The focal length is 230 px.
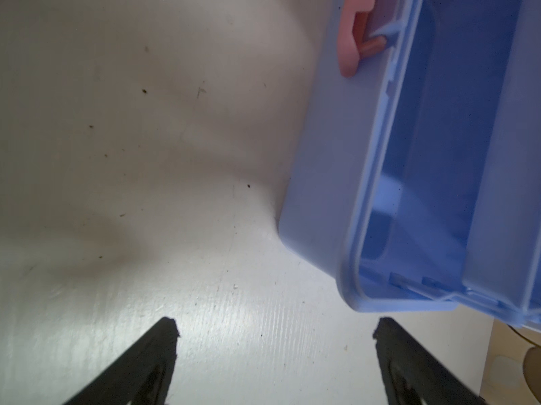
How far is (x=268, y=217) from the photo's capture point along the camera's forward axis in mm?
155

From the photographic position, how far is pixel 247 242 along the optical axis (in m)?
0.149

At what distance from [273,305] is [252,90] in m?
0.138

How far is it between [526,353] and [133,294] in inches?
30.21

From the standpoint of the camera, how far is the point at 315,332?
0.193 m

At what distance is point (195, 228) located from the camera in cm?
13.2

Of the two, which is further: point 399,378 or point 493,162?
point 493,162

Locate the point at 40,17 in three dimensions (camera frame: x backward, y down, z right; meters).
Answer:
(-0.092, -0.069, -0.091)

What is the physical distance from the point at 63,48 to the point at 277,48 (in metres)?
0.106

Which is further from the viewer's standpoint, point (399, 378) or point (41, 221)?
point (41, 221)

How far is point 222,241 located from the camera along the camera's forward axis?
0.141 meters

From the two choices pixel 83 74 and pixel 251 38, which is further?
pixel 251 38

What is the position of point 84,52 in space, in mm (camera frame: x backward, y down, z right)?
(-100, -60, -80)

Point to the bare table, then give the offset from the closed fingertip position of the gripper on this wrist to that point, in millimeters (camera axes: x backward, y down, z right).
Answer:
(129, 175), offset (-19, -63, -71)

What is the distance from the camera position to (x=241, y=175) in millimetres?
141

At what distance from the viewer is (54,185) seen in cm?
10.0

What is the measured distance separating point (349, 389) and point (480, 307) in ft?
0.581

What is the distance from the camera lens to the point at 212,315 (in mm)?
143

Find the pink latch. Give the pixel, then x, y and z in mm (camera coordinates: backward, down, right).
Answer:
[353,42], at (-104, -70, 39)
